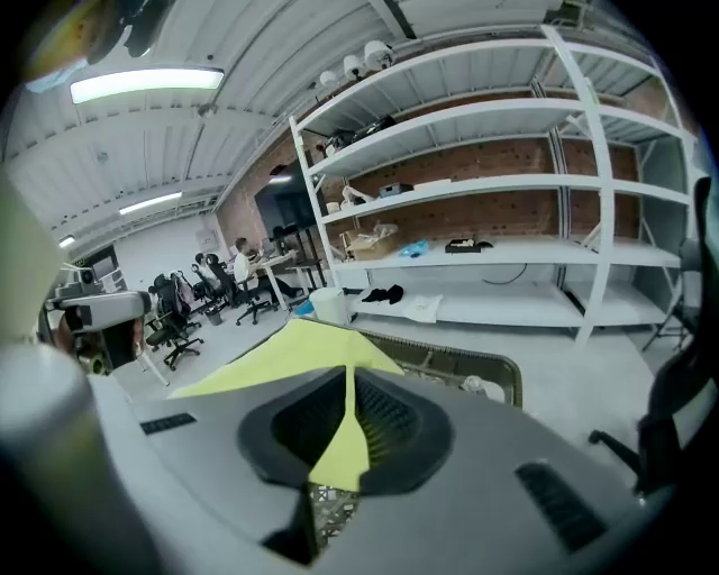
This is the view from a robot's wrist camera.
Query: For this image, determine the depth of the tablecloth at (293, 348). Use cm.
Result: 41.6 cm
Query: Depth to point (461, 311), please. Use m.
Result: 1.075 m
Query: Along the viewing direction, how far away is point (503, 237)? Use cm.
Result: 105.1 cm
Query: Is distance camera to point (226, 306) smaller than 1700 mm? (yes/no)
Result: no
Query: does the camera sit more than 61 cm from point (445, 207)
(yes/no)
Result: yes
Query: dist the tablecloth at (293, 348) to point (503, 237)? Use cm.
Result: 161.9 cm
